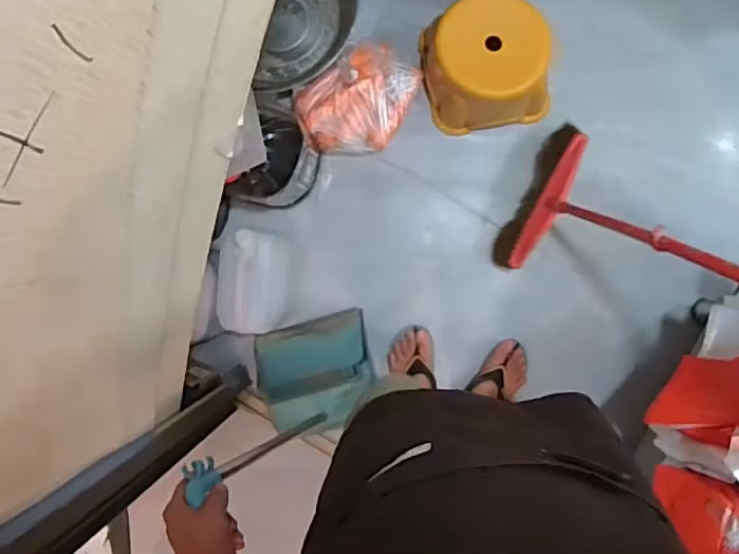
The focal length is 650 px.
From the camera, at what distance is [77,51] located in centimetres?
33.0

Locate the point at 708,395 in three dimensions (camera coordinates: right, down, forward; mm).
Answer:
(528, 196, 914)

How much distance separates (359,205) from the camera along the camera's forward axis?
1466 mm

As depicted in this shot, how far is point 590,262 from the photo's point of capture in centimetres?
143.4

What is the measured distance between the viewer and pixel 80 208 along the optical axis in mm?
434

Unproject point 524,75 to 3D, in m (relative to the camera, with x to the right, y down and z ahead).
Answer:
(0.312, -0.409, 1.246)

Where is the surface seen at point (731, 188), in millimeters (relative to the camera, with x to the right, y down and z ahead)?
(862, -203, 1372)

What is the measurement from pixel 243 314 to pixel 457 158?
61.4 centimetres

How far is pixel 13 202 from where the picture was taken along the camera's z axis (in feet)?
1.136

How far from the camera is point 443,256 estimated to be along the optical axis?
142.8cm

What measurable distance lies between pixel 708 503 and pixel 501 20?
3.142 ft

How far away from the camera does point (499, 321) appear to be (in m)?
1.423

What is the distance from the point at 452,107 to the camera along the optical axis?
1.323 metres

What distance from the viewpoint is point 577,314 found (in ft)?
4.668
